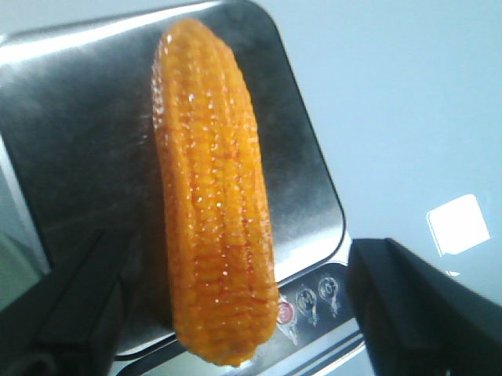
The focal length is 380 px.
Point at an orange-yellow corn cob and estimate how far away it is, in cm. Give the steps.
Location: (220, 256)
Endpoints: (164, 197), (264, 186)
Size in pixels = √((264 - 164)² + (197 - 186)²) = 101 px
Physical size ≈ 3.8 cm
Depth = focal length · physical size / size in pixels = 380 · 3.8 / 101 = 14.3 cm
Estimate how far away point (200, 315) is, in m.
0.133
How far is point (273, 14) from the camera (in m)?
0.248
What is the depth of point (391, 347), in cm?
7.6
